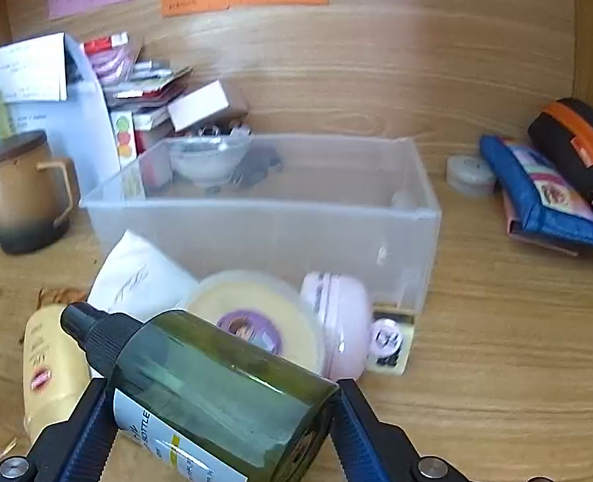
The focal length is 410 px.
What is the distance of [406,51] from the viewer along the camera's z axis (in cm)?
44.7

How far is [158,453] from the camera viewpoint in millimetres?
90

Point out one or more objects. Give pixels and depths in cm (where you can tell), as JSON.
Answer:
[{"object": "wooden desk", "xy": [524, 350], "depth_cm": 24.5}, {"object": "round lidded tub", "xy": [260, 317], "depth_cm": 17.3}, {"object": "yellow sunscreen tube", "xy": [49, 363], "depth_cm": 18.7}, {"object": "white cloth pouch", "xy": [141, 284], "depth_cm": 23.2}, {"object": "clear plastic bin", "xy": [273, 218]}, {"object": "dark green spray bottle", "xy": [221, 409], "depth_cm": 8.8}]

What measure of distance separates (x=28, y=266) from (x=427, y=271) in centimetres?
36.1

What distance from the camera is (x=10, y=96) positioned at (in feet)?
1.228

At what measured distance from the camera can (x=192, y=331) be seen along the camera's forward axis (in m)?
0.104

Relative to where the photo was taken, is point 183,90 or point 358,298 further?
point 183,90

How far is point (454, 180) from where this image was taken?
0.468 meters

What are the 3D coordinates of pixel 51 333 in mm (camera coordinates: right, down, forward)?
(-144, 53, 205)

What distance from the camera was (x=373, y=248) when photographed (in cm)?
26.4

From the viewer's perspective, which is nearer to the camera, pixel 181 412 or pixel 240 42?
pixel 181 412

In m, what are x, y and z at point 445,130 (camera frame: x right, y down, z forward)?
(0.195, -0.143, 0.486)

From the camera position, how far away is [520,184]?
1.149 feet

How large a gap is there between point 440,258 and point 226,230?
191 millimetres

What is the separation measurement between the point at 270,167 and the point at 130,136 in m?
0.162

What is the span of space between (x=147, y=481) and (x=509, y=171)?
1.359 ft

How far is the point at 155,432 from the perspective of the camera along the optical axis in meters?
0.088

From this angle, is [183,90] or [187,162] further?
[183,90]
